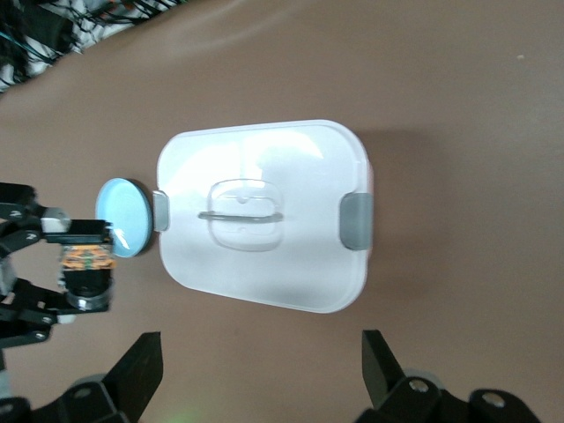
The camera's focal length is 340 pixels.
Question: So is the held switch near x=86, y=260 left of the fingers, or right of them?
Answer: For the held switch near x=86, y=260, it's left.

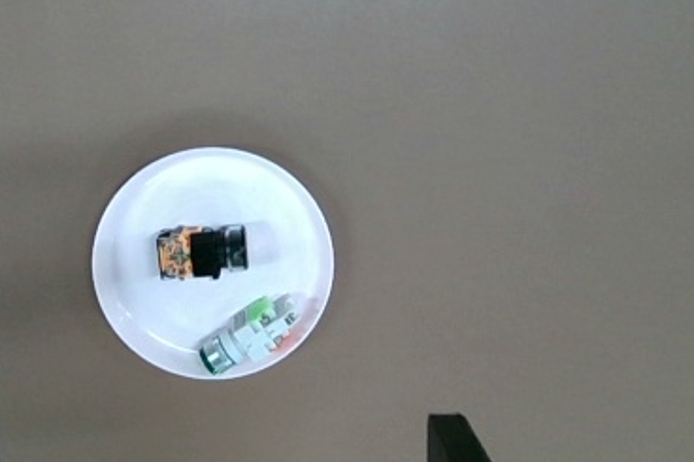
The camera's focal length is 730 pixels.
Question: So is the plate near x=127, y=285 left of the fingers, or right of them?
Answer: For the plate near x=127, y=285, it's left.

